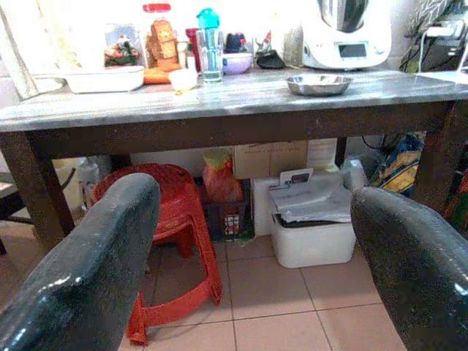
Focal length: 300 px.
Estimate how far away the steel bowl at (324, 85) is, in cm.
66.0
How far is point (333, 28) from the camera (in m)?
1.029
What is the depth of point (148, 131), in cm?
65.8
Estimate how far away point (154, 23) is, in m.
1.062
